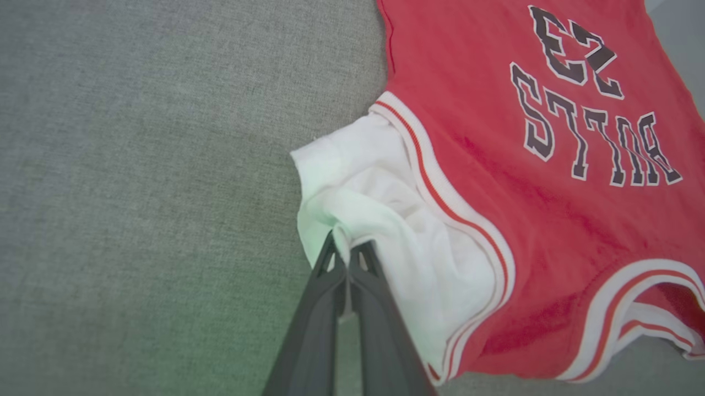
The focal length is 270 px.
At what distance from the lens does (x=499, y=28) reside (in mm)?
194

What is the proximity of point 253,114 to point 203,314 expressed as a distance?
9.7 cm

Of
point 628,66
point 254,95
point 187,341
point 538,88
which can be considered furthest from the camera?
point 628,66

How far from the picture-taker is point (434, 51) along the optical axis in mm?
168

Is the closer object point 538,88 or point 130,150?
point 130,150

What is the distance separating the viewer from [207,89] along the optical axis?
0.133 m

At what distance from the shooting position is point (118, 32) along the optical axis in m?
0.130

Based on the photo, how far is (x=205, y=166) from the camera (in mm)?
126

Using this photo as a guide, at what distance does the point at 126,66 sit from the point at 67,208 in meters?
0.073

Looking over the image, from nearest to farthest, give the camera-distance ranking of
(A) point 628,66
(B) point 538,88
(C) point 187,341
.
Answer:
(C) point 187,341 < (B) point 538,88 < (A) point 628,66

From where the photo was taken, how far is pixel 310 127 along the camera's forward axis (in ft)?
0.461

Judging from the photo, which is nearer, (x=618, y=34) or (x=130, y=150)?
(x=130, y=150)

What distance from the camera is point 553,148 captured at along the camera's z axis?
17.1 centimetres

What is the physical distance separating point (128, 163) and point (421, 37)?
178 millimetres

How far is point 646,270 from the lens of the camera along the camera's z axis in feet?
0.499

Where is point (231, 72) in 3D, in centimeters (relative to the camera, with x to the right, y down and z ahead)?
(-6.3, -7.1, 13.8)

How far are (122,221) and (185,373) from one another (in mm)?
70

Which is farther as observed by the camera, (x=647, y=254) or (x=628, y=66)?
(x=628, y=66)

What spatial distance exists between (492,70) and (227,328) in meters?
0.216

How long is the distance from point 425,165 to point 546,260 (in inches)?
3.57

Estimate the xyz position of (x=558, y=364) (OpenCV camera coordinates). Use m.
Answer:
(0.103, 0.078, 0.128)

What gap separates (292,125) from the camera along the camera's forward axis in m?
0.139

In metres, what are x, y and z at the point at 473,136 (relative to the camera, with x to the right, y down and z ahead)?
(0.070, -0.042, 0.156)
